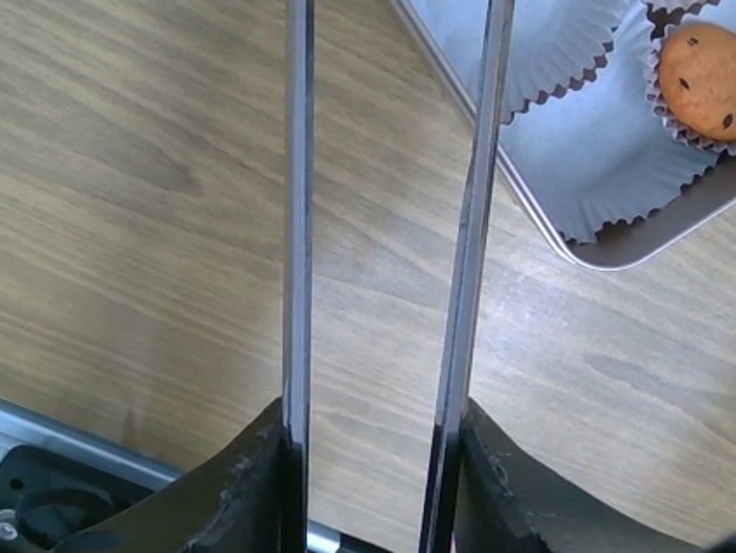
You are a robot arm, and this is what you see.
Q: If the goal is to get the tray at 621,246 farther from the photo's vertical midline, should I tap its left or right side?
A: left
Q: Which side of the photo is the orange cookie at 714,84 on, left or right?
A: right
